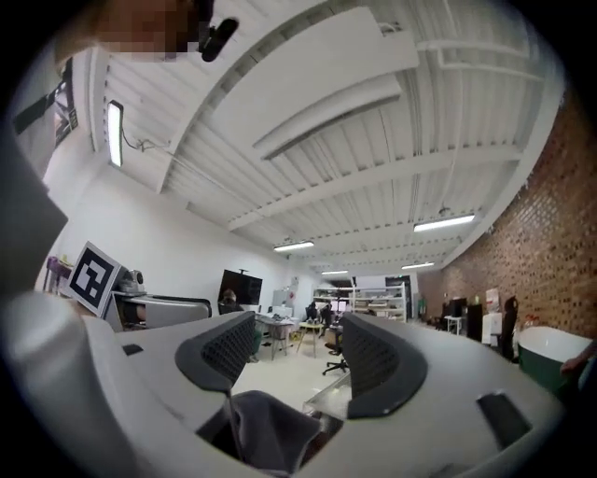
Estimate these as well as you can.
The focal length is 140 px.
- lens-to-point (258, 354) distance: 2.44 m
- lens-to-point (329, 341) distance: 2.12 m
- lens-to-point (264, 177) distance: 2.02 m
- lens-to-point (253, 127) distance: 1.01 m
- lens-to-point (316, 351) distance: 2.99 m
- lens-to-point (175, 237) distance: 2.32 m
